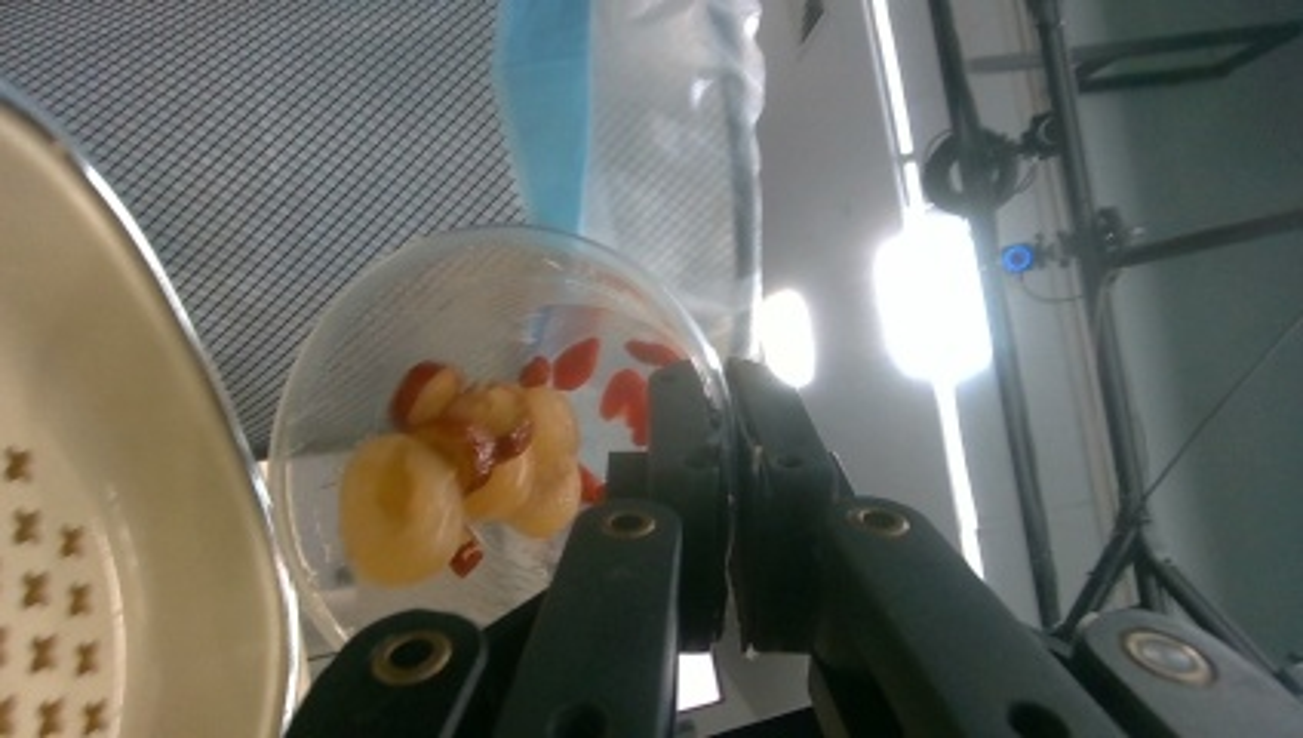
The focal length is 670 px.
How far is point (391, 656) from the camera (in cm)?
5.5
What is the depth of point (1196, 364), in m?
1.578
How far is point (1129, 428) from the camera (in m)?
1.131
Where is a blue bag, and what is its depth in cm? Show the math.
Pixel: (548, 106)
Opposite edges: (502, 116), (591, 116)
Span in the image = 591 - 502 = 89 px
Real span: about 2.3 cm
Distance from the camera = focal length * real span / span in the image = 670 * 2.3 / 89 = 17.3 cm
